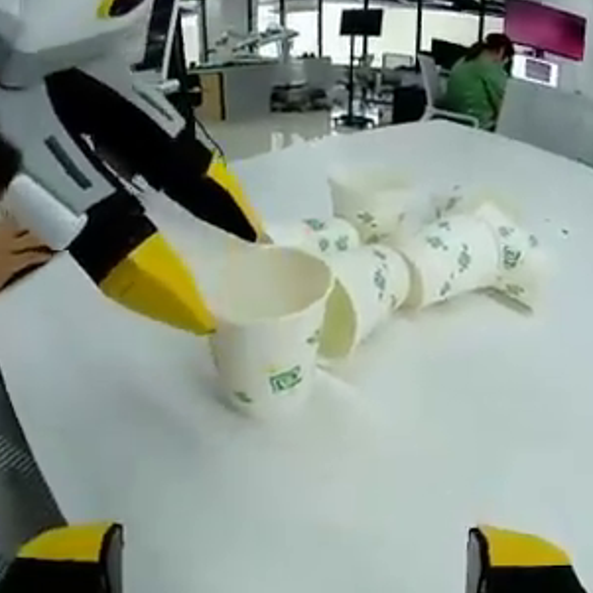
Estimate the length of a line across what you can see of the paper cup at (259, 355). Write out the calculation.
Physical size: about 10.0 cm
Edges: (248, 415), (280, 247)
Apparent size = sqrt((280 - 248)^2 + (415 - 247)^2) = 171 px
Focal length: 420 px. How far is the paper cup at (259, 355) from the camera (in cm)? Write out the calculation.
Depth = focal length * physical size / apparent size = 420 * 10.0 / 171 = 24.6 cm
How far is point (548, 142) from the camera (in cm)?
87.5
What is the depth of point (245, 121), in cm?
440.9
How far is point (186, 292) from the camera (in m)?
0.156
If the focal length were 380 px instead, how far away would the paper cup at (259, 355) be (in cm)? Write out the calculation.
Depth = focal length * physical size / apparent size = 380 * 10.0 / 171 = 22.2 cm
